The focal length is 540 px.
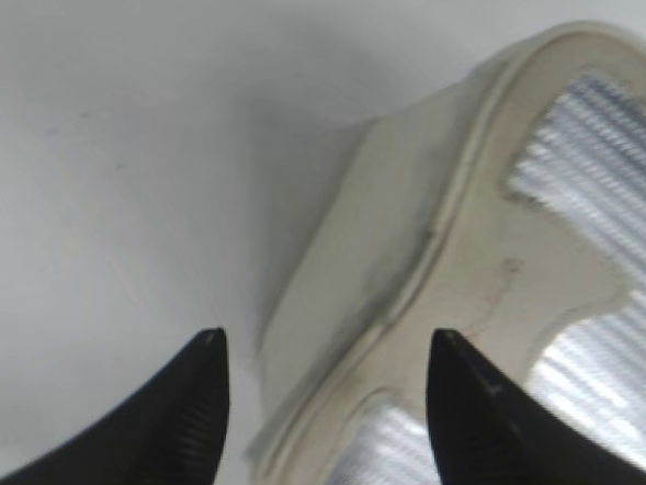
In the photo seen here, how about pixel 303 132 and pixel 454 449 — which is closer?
pixel 454 449

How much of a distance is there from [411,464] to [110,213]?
7.77 inches

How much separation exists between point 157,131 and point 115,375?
0.130 meters

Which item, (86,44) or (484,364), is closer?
(484,364)

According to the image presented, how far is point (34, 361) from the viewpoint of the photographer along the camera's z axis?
281 millimetres

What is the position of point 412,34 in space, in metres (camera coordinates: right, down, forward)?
(0.050, -0.115, 0.296)

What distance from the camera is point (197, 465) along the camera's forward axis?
9.7 centimetres

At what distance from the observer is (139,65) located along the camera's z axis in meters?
0.278

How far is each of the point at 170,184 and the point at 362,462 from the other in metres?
0.180

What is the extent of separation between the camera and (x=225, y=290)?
290 millimetres

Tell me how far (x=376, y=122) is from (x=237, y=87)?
7.8 cm

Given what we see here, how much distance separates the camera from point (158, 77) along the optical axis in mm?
280

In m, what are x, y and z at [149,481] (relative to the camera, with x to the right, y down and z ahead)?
(-0.023, 0.031, 0.072)

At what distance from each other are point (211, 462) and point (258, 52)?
0.757 ft

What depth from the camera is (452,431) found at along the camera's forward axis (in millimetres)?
103

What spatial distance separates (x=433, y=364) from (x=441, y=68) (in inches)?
8.88

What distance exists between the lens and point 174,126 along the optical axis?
0.926 feet

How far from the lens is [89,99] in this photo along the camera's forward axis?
0.276 m

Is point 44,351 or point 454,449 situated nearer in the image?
point 454,449

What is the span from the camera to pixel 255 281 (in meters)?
0.292

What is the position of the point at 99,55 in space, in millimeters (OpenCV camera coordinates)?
(-115, -97, 275)
